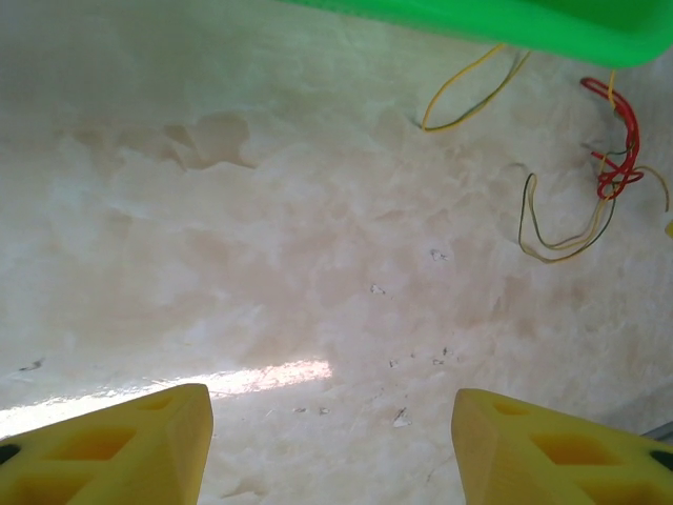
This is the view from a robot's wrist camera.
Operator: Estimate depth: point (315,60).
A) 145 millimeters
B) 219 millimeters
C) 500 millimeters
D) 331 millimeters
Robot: B
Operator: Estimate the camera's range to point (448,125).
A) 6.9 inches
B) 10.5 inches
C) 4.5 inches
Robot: B
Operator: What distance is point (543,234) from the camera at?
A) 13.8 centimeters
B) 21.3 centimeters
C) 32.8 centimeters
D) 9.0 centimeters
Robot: C
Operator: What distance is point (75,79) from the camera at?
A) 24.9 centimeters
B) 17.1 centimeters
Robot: B
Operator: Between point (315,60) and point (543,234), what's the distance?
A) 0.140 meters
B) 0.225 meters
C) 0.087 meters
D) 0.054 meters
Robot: B
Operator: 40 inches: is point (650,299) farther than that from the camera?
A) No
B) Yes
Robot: A
